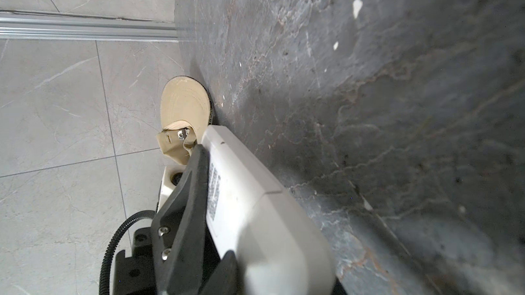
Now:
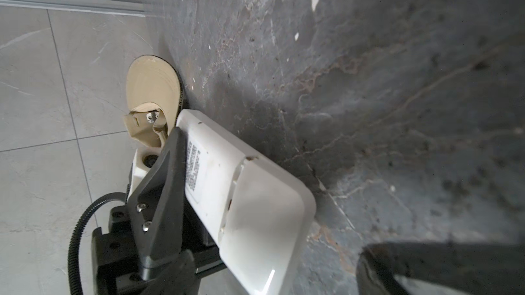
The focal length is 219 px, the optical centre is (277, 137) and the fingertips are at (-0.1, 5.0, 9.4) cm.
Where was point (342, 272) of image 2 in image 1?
out of view
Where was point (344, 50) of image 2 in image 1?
[394, 55]
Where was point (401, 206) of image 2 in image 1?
[476, 231]
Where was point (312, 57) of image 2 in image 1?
[354, 66]
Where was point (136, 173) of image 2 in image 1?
[164, 192]
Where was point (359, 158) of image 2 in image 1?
[415, 174]
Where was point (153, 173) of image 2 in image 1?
[175, 195]
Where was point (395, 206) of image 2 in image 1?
[467, 231]
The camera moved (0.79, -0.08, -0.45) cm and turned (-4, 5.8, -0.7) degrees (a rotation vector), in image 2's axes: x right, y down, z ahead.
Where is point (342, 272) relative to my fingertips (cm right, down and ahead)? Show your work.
In image 1: out of view, so can't triangulate
Depth by eye: about 10.8 cm
Right of the camera: about 3.2 cm
Down from the camera: about 6.3 cm
Offset = (right, down, depth) - fingertips = (3.2, 6.3, 10.8) - (-0.1, 5.0, 9.4) = (3.3, 1.3, 1.4) cm
If I closed now, would that point be between the fingertips? maybe
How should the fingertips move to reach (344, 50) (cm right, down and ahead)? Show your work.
In image 1: (394, 55)
Lens distortion: small
Without the rotation = (394, 55) rotated by (4, -5.8, 0.7) degrees = (371, 43)
Parallax in x = 371 - 344 = 27 px
Pixels from centre = 371 - 277 = 94 px
Depth = (focal length * move right - pixels from centre * move ahead) / parallax = (219 * 0.79 - 94 * (-0.45)) / 27 = (173.01 - (-42.3)) / 27 = 215.31 / 27 = 8.0 cm
Right of the camera: about 2.5 cm
Down from the camera: about -3.0 cm
Offset = (right, down, depth) - fingertips = (2.5, -3.0, 8.0) - (-0.1, 5.0, 9.4) = (2.6, -8.0, -1.4) cm
If I closed now, would that point be between the fingertips? no
